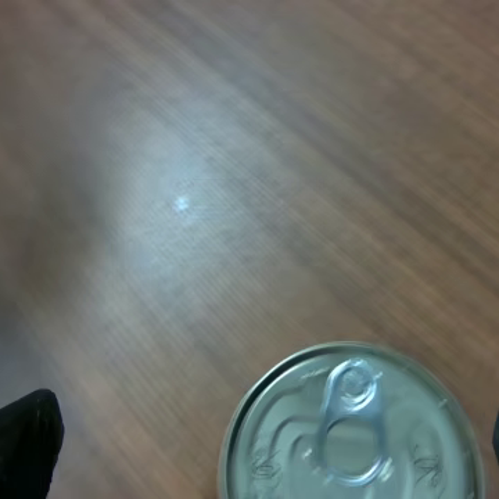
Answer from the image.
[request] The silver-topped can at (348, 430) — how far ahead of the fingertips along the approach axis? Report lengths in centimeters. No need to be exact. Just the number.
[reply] 3
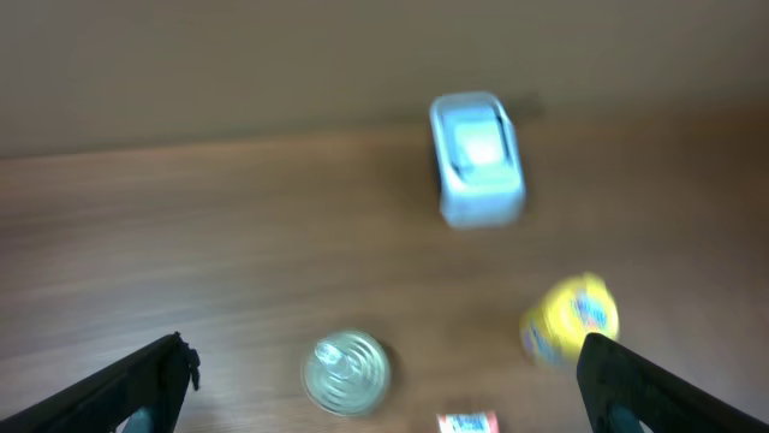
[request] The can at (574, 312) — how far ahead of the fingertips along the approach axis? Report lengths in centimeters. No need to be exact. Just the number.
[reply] 19
